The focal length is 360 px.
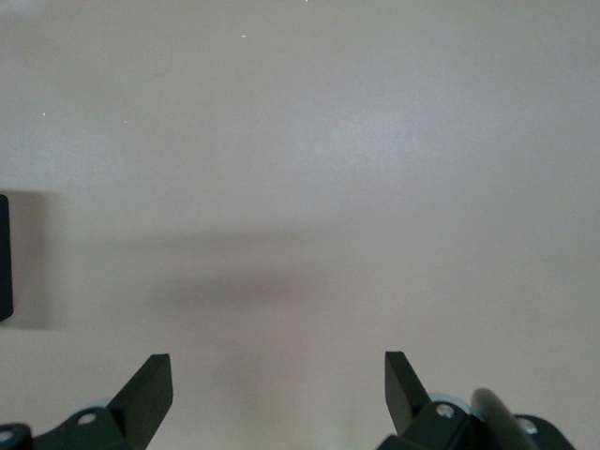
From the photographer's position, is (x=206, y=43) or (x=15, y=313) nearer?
(x=206, y=43)

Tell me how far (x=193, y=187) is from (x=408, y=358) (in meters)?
0.48

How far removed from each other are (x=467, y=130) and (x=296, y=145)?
0.28 m

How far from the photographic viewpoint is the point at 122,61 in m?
0.60

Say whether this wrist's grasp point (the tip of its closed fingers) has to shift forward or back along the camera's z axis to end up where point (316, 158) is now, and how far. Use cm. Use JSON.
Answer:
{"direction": "forward", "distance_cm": 44.3}

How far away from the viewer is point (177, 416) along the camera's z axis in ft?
2.23

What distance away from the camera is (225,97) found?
0.60m

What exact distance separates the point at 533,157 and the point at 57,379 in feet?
3.08

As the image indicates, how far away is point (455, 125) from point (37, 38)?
2.320 ft

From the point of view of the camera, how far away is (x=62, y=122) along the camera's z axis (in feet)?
2.02

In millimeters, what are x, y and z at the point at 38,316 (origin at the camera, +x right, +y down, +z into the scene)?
(-486, 166, 663)

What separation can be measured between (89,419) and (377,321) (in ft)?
1.91

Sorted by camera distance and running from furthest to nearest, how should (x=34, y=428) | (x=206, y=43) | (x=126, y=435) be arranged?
(x=34, y=428)
(x=206, y=43)
(x=126, y=435)

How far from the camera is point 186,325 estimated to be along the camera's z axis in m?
0.66

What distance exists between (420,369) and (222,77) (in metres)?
0.61

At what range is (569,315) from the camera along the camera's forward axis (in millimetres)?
624

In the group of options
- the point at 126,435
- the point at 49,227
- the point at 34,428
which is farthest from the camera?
the point at 34,428

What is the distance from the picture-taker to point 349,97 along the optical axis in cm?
59.2

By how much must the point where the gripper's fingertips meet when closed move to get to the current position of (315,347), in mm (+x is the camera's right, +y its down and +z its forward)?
(34, 157, 486)

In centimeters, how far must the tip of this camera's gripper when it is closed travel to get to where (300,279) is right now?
47.2

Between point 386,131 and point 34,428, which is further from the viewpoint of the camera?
point 34,428

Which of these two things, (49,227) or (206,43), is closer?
(206,43)

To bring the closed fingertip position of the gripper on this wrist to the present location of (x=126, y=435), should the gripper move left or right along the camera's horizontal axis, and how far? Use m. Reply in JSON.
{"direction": "left", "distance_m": 0.033}

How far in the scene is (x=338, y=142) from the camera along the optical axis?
60.2 cm

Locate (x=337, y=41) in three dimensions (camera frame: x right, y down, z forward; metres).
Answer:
(0.057, -0.298, 0.581)

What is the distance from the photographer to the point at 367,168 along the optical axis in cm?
60.6

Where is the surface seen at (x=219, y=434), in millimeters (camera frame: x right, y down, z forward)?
(-156, 393, 680)
